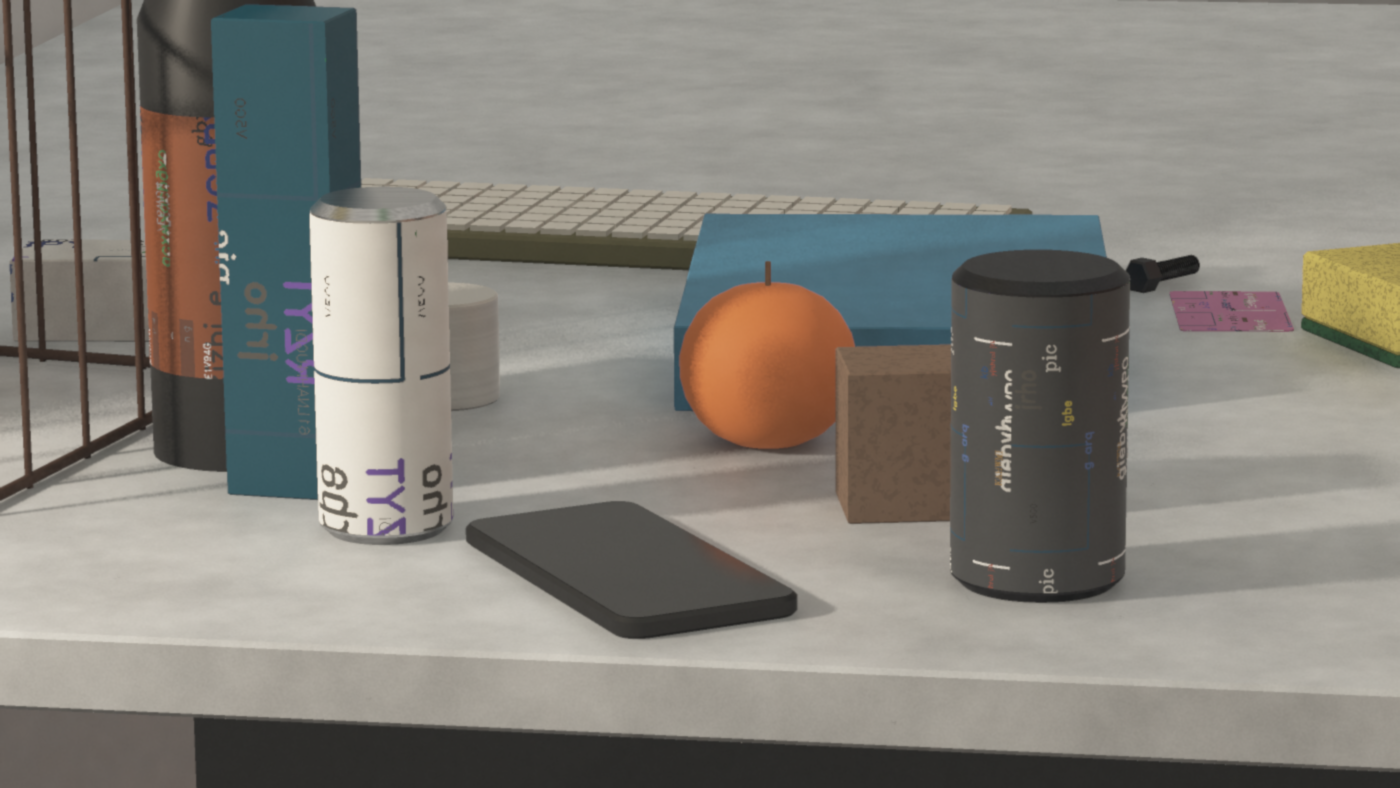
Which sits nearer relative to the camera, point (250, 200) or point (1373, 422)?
point (250, 200)

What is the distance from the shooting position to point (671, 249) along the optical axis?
214.9 cm

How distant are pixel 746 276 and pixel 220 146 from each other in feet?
1.107

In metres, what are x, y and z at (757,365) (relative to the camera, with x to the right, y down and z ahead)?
(0.024, -0.012, 1.760)

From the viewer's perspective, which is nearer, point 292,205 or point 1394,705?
point 1394,705

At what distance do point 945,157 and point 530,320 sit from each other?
1.562 feet

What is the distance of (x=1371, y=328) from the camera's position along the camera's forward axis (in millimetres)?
1947

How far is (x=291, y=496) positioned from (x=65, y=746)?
131.0cm

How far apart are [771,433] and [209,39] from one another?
28.5cm

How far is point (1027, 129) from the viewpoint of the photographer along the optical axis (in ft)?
8.322

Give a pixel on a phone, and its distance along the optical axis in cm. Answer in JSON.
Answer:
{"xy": [631, 569], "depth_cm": 159.1}

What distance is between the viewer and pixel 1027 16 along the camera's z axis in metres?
2.971

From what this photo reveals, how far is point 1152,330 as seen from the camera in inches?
79.16

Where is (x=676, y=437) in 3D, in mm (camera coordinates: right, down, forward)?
(-10, 19, 1818)

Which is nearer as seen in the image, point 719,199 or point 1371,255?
point 1371,255

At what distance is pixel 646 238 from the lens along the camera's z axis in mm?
2161

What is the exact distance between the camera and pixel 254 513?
5.588 feet

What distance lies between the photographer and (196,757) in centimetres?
413.5
